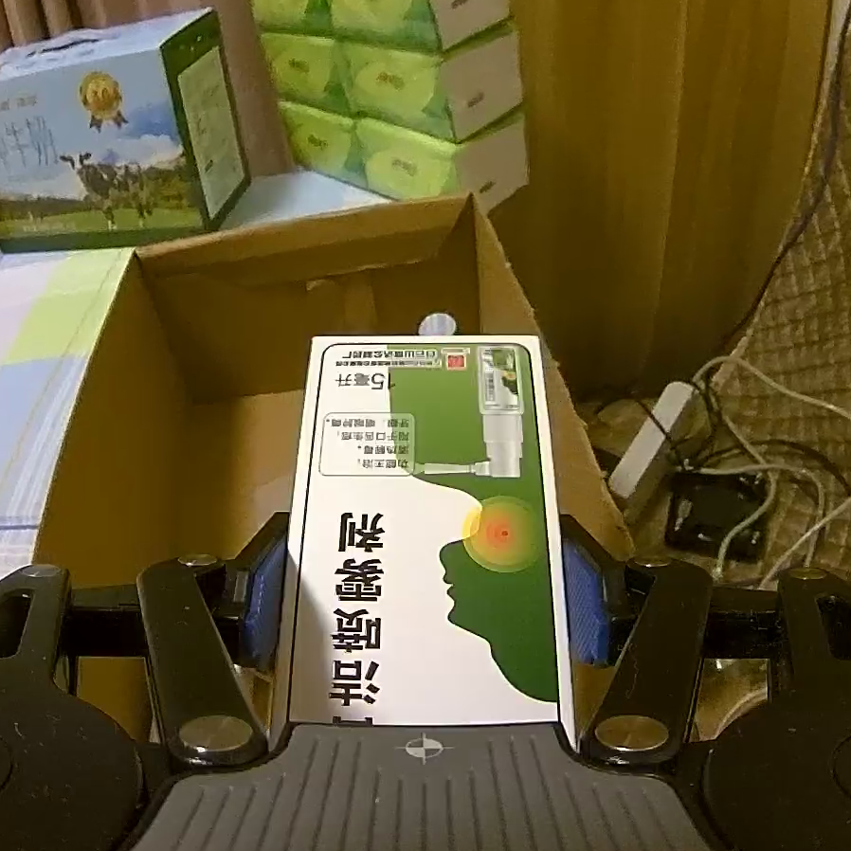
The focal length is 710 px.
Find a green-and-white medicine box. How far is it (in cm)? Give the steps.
Location: (432, 538)
Opposite edges: (290, 532), (560, 535)
Apparent size = √((560 − 290)² + (535 − 532)²) = 270 px
Actual size ≈ 4.8 cm
Depth = focal length × actual size / apparent size = 710 × 4.8 / 270 = 12.6 cm
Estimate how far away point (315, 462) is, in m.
0.133
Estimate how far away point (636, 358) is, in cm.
96.9
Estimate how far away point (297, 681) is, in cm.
10.5
